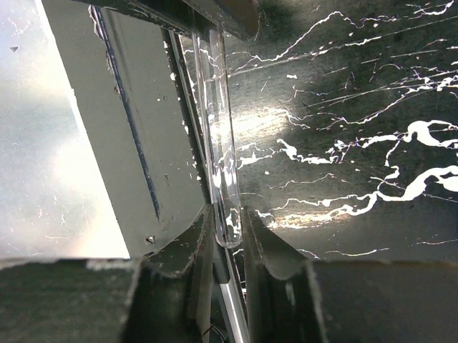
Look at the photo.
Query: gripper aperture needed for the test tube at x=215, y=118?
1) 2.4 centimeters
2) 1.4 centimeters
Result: 2
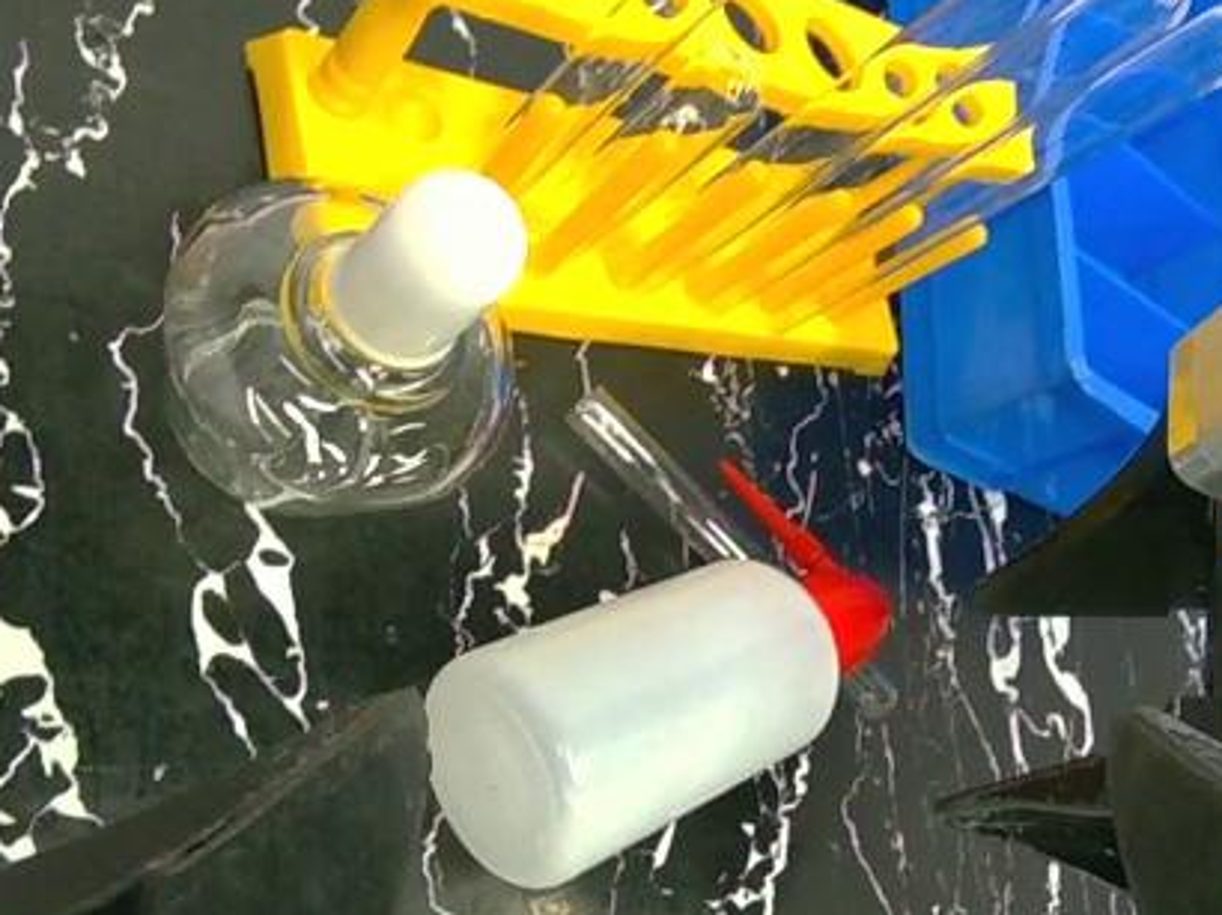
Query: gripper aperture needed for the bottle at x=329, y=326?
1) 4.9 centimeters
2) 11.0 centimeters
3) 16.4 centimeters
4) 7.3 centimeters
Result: 4
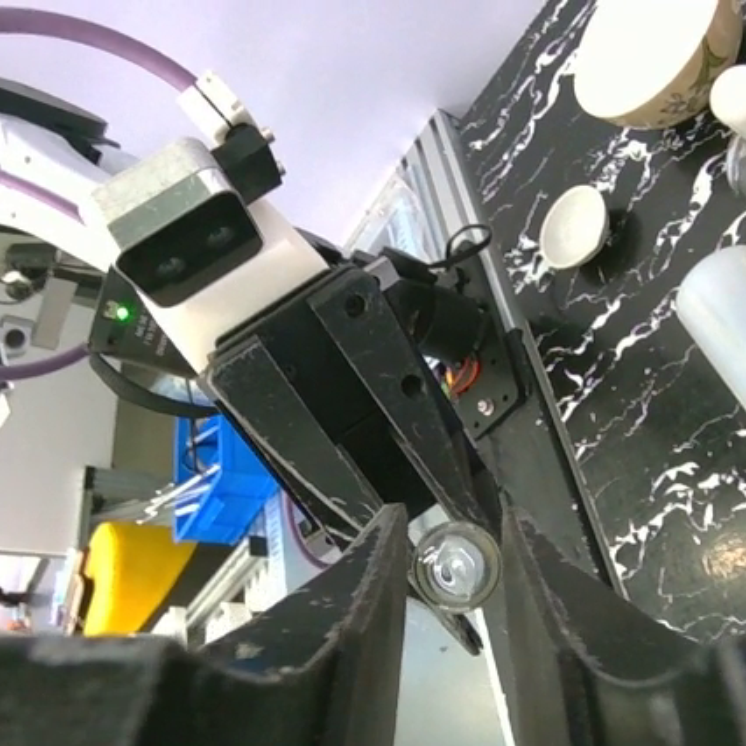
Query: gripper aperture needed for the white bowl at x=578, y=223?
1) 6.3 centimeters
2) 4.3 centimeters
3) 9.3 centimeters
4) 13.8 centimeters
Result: 1
